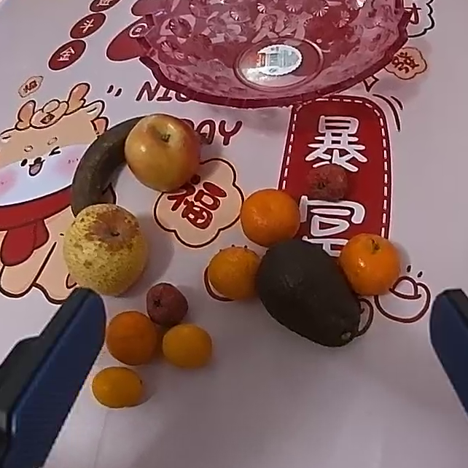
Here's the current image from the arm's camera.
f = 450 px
If a reach ended at the dark elongated fruit near (x=102, y=159) instead of the dark avocado near (x=304, y=287), which way must the arm go to fix it, left or right?
[a] left
[b] right
=> b
To pan the camera from the dark elongated fruit near (x=102, y=159) toward the dark avocado near (x=304, y=287), which way should it turn, left or right?
[a] right
[b] left
=> a
